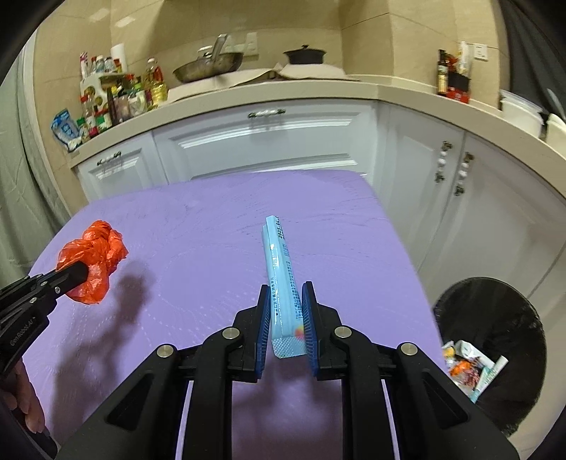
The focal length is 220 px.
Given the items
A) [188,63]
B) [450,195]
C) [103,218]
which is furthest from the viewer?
[188,63]

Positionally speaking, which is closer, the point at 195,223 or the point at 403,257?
the point at 403,257

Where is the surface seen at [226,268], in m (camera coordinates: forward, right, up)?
(0.225, -0.063, -0.032)

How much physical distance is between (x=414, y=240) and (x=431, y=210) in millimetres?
152

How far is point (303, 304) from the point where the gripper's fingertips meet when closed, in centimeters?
2.2

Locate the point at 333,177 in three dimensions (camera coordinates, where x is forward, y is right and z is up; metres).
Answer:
(0.365, 0.083, 0.106)

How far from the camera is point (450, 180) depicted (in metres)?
0.429

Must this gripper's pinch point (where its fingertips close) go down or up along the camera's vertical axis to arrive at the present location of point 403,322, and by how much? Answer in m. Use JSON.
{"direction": "down", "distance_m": 0.037}

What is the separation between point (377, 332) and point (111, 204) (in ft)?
1.895

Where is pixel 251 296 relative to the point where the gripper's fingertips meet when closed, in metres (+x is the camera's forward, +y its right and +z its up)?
(0.067, -0.034, -0.018)

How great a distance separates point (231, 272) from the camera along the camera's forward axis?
0.721ft

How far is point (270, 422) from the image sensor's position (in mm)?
111

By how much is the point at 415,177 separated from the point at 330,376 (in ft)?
2.252

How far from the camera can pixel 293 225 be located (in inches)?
10.63

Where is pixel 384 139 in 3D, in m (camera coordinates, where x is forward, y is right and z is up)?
(0.685, 0.362, 0.365)

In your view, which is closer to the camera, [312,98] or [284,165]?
[312,98]

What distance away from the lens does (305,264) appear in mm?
221

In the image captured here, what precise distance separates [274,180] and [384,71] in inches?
31.41

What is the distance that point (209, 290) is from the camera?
205 mm

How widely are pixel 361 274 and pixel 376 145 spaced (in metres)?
0.738

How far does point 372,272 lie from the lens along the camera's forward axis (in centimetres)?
20.4

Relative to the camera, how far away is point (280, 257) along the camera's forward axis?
0.440 feet

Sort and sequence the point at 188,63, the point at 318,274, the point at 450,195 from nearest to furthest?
the point at 318,274
the point at 450,195
the point at 188,63

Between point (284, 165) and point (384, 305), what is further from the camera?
point (284, 165)

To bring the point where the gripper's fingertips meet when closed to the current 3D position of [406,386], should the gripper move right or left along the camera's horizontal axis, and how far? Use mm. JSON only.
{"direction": "right", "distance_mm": 37}

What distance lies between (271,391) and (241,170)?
0.708 meters

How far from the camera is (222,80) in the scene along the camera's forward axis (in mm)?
597
